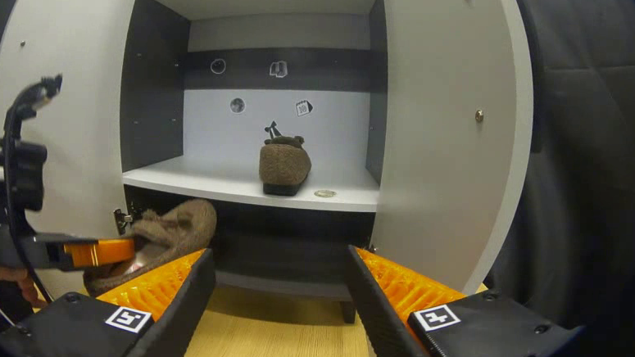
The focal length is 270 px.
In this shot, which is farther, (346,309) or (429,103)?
(346,309)

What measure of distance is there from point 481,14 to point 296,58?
57.0 cm

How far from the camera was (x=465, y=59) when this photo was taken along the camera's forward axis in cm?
14.2

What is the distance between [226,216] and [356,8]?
2.300 ft

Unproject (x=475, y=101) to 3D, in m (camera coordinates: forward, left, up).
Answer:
(0.140, -0.104, 0.051)

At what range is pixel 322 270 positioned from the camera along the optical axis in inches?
19.65

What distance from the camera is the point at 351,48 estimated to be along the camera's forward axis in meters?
0.588

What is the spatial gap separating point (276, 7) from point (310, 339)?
2.789ft

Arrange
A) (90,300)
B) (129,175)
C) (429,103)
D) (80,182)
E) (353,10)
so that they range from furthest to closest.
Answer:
(353,10), (129,175), (80,182), (429,103), (90,300)

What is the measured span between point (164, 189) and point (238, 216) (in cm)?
28.0

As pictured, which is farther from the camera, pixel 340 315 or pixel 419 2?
pixel 340 315

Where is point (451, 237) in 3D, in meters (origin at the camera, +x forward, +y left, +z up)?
(0.170, -0.098, -0.052)

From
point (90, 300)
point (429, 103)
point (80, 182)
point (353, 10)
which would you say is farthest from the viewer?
point (353, 10)

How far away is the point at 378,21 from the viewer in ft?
1.486

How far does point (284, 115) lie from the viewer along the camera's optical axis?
0.644 meters

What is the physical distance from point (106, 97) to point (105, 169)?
0.488 feet

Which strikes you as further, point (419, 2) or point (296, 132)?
point (296, 132)

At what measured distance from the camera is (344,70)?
1.993ft

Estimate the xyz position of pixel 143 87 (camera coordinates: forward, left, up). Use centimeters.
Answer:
(44.0, 37.2, 21.5)

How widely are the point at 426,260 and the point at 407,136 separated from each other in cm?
15.4

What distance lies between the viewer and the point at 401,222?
0.284 meters

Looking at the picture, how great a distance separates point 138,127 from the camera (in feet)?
1.479

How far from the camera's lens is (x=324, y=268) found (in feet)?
1.664
